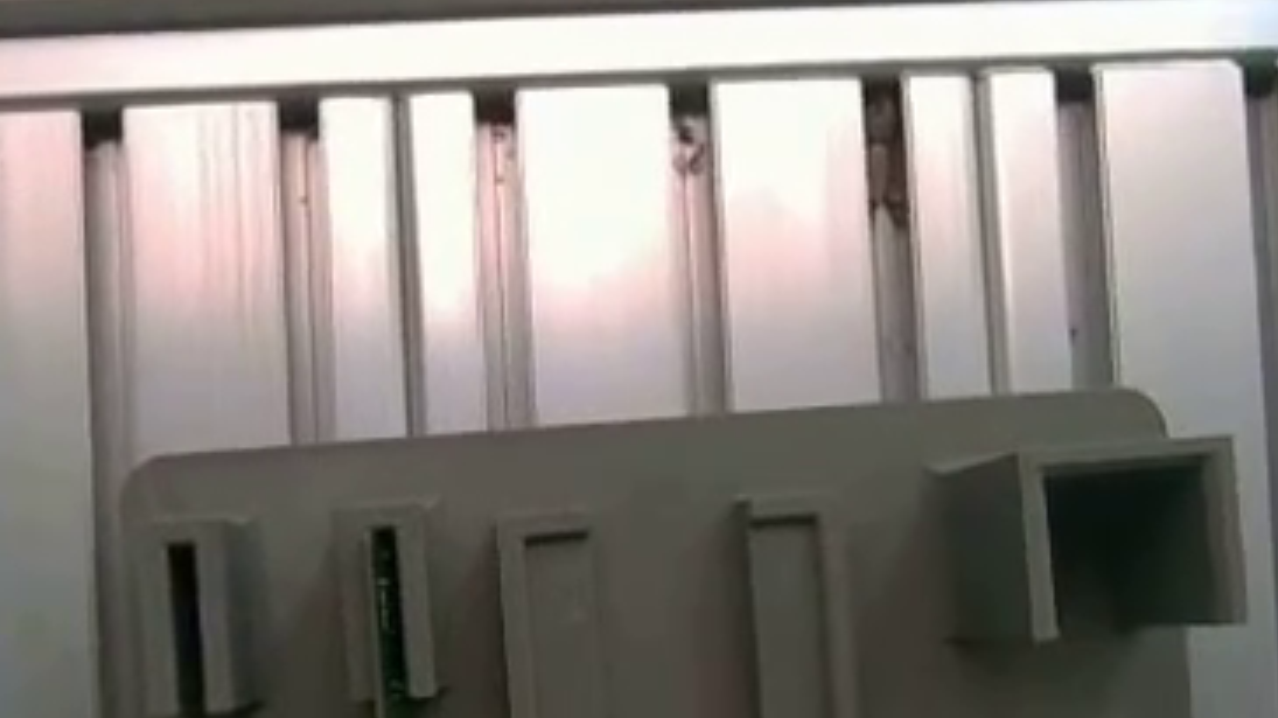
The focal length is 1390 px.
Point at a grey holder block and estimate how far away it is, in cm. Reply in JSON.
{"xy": [1122, 576], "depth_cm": 26.6}
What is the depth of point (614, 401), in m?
0.278
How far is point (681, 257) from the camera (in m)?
0.281
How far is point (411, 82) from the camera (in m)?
0.280
